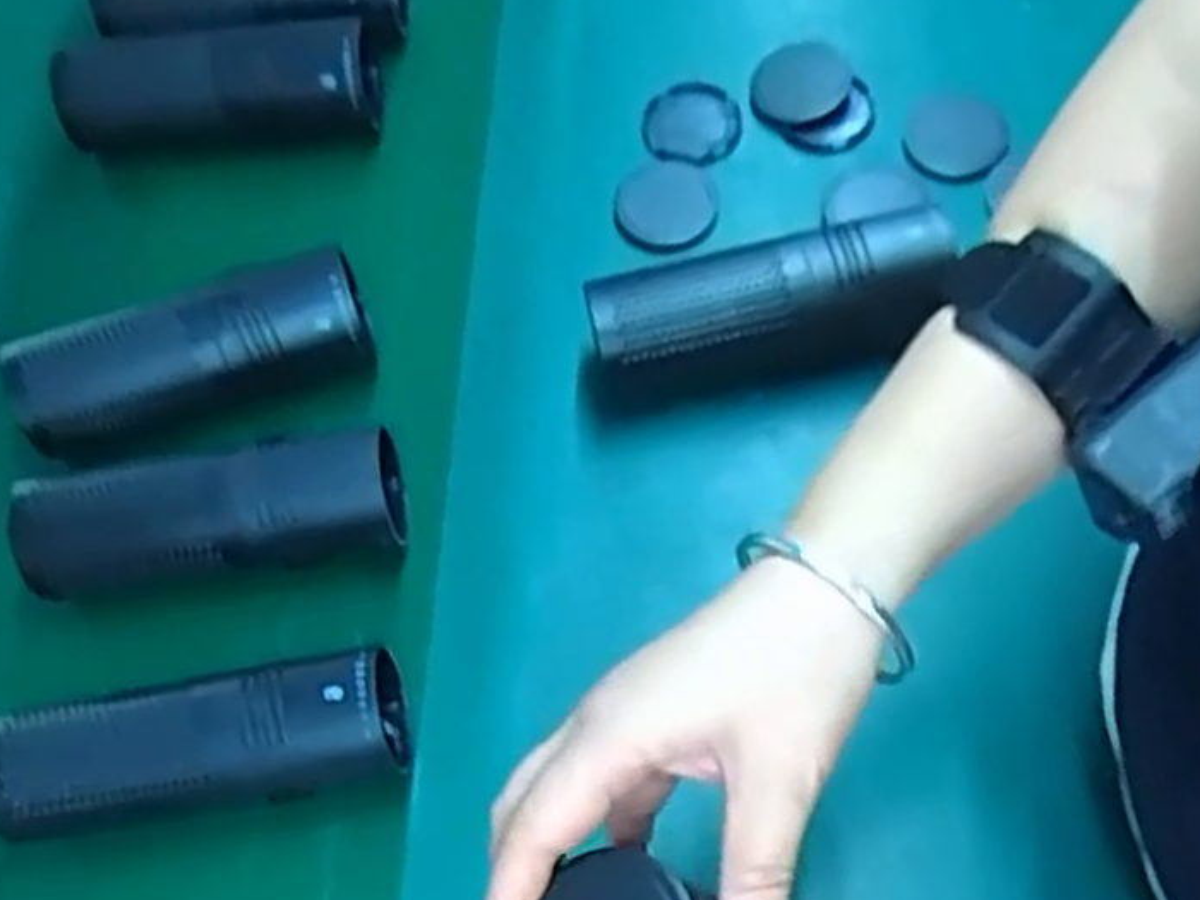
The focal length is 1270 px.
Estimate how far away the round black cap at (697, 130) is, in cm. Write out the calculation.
Edge pixels: (641, 124), (741, 124)
Actual size ≈ 5.2 cm
Size in the image = 741 − 641 = 100 px
Depth = focal length × actual size / size in the image = 1270 × 5.2 / 100 = 66.0 cm
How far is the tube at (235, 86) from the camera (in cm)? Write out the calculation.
Edge pixels: (53, 100), (380, 78)
Actual size ≈ 17.1 cm
Size in the image = √((380 − 53)² + (100 − 78)²) = 328 px
Depth = focal length × actual size / size in the image = 1270 × 17.1 / 328 = 66.2 cm
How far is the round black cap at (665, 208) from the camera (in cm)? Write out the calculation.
Edge pixels: (612, 209), (717, 209)
Actual size ≈ 5.3 cm
Size in the image = 717 − 612 = 105 px
Depth = focal length × actual size / size in the image = 1270 × 5.3 / 105 = 64.1 cm
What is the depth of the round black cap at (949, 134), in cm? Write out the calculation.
Edge pixels: (902, 139), (1009, 139)
Actual size ≈ 5.3 cm
Size in the image = 1009 − 902 = 107 px
Depth = focal length × actual size / size in the image = 1270 × 5.3 / 107 = 62.9 cm
